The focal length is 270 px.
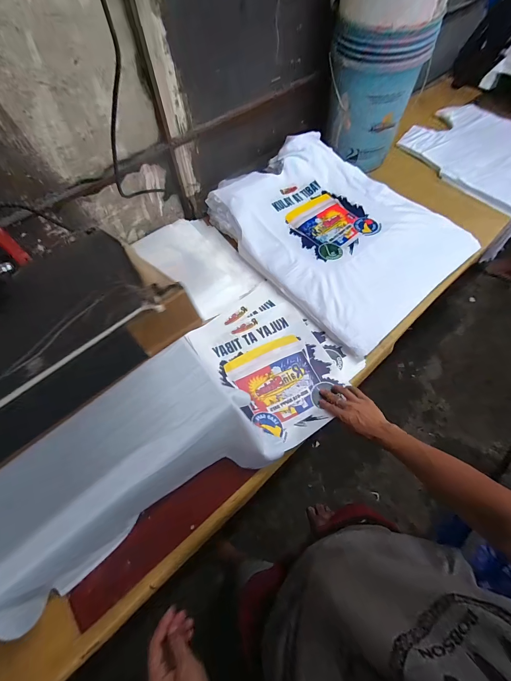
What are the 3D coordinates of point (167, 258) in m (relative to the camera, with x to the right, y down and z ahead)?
(-0.255, -0.238, 0.801)

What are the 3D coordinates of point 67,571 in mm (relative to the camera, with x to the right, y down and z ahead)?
(-347, 428, 508)

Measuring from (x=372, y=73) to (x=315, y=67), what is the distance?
19.4 centimetres

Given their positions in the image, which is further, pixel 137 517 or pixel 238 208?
pixel 238 208

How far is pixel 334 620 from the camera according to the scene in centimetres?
28.8

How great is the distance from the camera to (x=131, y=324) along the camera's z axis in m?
0.236

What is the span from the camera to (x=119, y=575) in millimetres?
520

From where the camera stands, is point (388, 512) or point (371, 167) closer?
point (371, 167)

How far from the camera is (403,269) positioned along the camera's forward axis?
78.2cm

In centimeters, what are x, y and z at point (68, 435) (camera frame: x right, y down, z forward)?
(-26.9, 13.6, 39.5)

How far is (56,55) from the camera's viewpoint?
53.3cm

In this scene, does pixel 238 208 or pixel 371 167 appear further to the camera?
pixel 371 167

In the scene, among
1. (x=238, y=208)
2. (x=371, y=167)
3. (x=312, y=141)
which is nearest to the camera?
(x=238, y=208)

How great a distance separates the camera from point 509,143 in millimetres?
1072

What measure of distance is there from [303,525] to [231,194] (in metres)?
1.323

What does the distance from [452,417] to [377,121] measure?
1.283 m

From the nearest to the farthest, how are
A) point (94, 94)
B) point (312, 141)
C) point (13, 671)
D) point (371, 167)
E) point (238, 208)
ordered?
1. point (13, 671)
2. point (94, 94)
3. point (238, 208)
4. point (312, 141)
5. point (371, 167)

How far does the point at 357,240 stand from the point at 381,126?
445 millimetres

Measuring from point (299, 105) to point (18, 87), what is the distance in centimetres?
79.5

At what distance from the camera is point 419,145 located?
111.7 cm

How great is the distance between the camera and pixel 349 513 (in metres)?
0.673

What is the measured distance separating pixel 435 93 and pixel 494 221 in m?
1.072

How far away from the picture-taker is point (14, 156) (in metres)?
0.576
